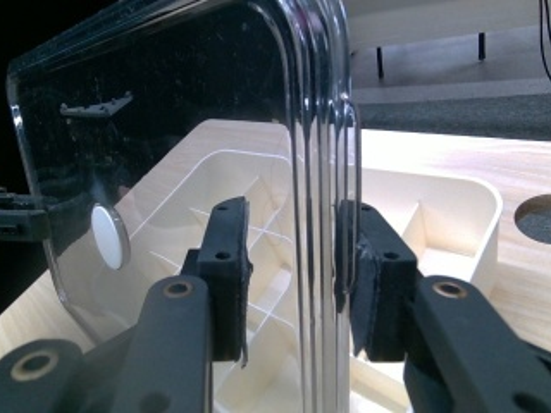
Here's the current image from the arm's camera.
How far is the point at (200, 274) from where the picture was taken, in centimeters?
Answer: That's 7.5 centimeters.
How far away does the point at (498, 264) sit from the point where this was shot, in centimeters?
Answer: The camera is 27.8 centimeters from the point at (498, 264).
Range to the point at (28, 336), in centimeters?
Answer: 45.7 centimeters from the camera.
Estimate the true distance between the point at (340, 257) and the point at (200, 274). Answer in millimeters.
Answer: About 32 millimeters, straight-line.
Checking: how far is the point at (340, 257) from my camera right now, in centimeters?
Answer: 8.7 centimeters or so.
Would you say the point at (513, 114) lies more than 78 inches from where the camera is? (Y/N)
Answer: N
